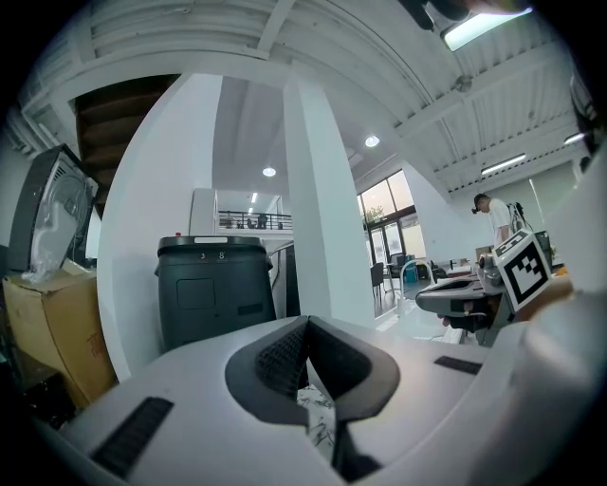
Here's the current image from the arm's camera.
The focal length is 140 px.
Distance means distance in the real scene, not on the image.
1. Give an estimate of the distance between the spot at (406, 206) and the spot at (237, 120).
602 cm
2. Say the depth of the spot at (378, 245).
547 cm
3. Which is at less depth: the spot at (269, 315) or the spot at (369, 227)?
the spot at (269, 315)
